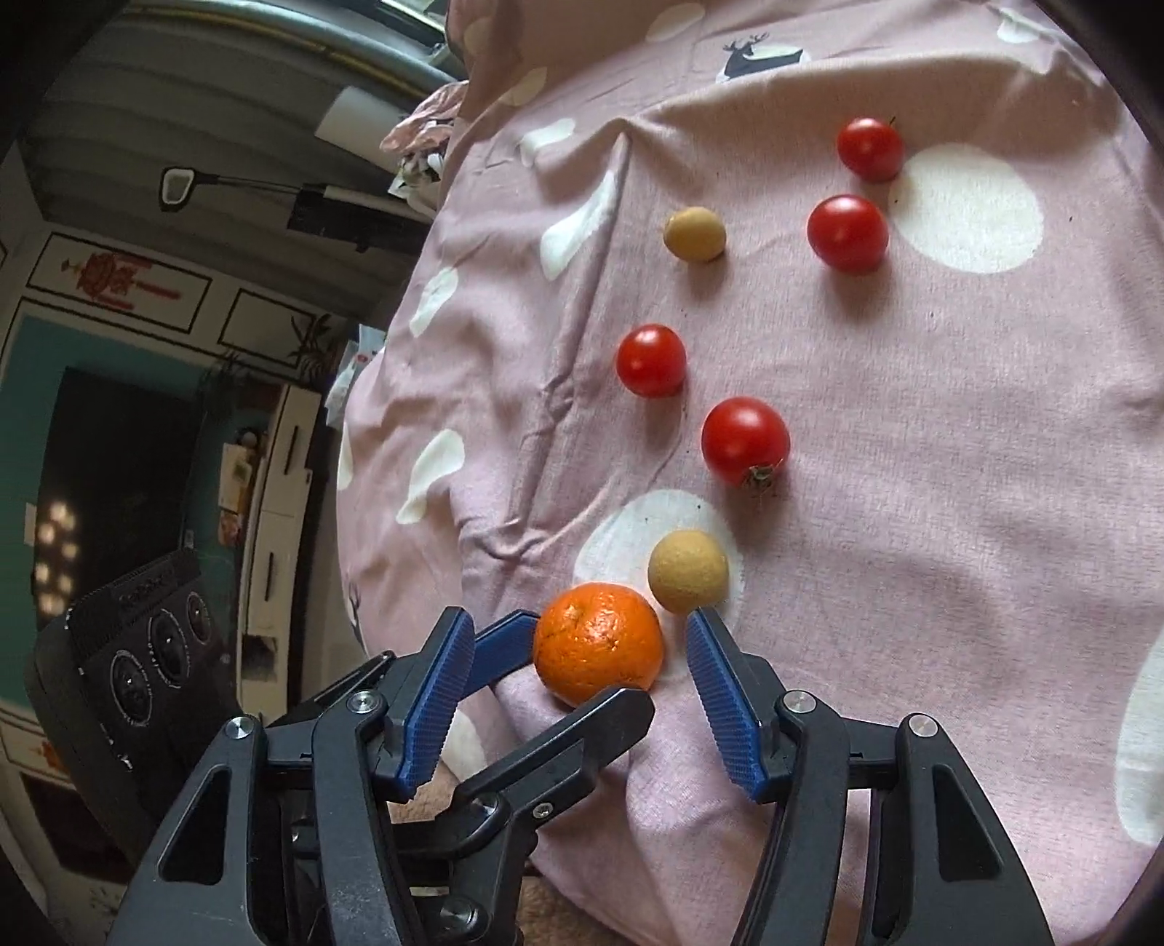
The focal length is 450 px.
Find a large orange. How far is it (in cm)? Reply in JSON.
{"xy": [600, 635], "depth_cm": 12.6}
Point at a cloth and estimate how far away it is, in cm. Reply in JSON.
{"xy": [955, 550], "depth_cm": 8.9}
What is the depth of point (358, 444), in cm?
37.2
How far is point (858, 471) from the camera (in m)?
0.115
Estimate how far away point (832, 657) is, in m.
0.108
